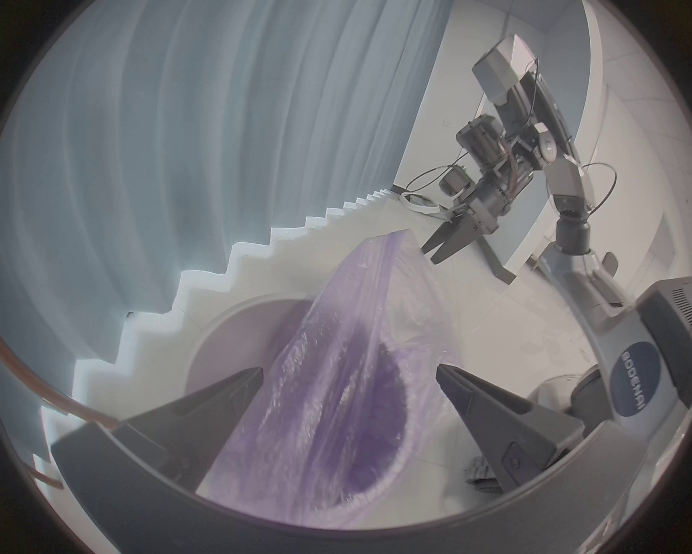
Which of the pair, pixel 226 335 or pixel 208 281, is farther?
pixel 208 281

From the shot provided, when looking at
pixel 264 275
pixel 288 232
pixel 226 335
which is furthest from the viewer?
pixel 288 232

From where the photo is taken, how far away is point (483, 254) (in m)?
1.369

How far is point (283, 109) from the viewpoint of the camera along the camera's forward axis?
374mm

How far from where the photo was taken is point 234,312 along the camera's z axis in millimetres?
189

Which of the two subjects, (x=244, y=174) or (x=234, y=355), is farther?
(x=244, y=174)

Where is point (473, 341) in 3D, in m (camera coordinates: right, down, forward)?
(0.458, 0.230, 0.567)

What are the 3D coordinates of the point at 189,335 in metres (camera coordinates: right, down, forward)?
(-0.380, 0.143, 0.364)

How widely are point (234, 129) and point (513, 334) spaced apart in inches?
50.66

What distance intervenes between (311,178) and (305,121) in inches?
8.74

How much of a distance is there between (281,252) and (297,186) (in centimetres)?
26.5

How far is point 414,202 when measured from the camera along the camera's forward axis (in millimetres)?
1781

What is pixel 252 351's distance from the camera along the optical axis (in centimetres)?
23.3

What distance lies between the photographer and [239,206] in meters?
0.533

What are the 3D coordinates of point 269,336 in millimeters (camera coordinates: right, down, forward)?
(-103, 82, 239)

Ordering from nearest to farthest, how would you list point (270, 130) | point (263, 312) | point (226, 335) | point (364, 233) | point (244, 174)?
1. point (226, 335)
2. point (263, 312)
3. point (270, 130)
4. point (244, 174)
5. point (364, 233)

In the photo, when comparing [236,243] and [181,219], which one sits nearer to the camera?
[181,219]

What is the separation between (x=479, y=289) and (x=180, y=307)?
4.166ft

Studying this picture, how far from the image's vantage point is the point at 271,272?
0.602 meters

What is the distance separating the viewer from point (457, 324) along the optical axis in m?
0.619

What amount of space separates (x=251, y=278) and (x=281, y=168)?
0.403 metres

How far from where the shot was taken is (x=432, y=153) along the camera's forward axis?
172.9 centimetres

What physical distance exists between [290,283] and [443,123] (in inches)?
90.52
